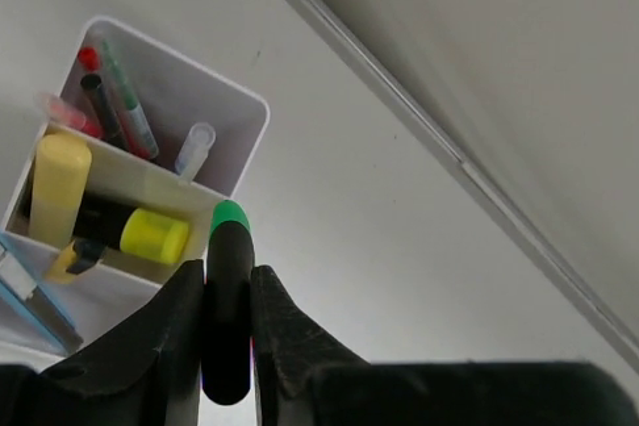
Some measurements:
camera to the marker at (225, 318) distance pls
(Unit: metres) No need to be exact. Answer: Roughly 0.12 m from the viewpoint.
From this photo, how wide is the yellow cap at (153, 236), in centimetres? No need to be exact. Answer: Around 3 cm across.
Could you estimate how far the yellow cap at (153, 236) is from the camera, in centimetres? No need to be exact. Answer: The depth is 27 cm.
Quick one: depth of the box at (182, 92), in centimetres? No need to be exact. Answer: 25 cm from the camera.
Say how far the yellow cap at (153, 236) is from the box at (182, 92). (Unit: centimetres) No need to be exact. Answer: Somewhere around 8 cm.
